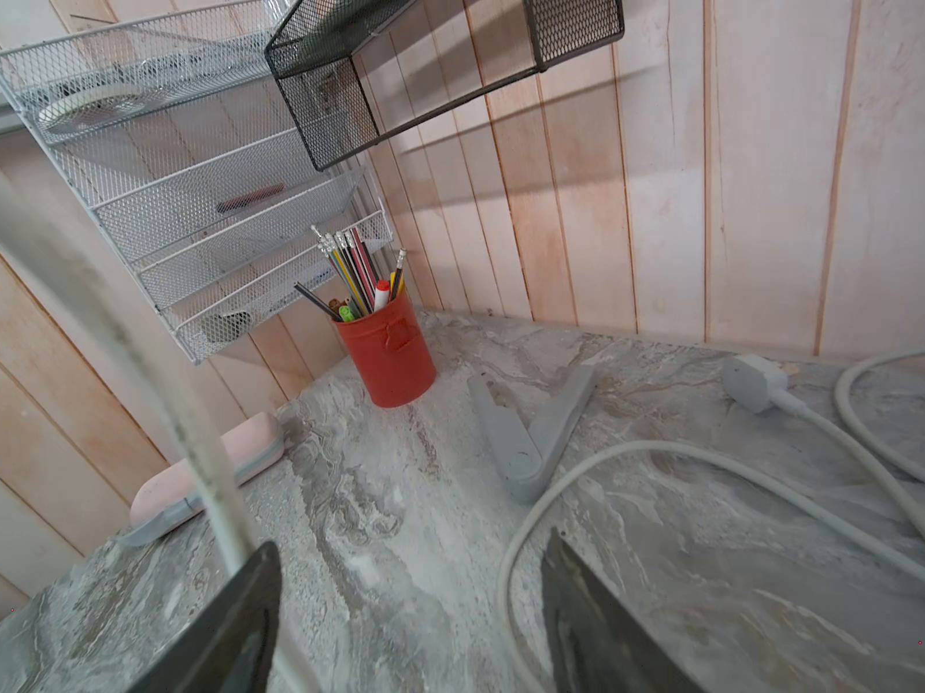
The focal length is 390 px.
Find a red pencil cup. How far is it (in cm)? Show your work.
Position in the image: (385, 342)
Opposite edges: (372, 313), (412, 400)
Span in the image = √((412 − 372)² + (400 − 313)²) = 96 px
Real span ≈ 11.1 cm
Distance = focal length × real span ÷ span in the image = 390 × 11.1 ÷ 96 = 45.1 cm
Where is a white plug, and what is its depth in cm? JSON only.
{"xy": [755, 379], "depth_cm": 27.5}
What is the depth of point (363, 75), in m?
0.549
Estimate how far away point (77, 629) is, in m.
0.370
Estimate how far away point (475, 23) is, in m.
0.403
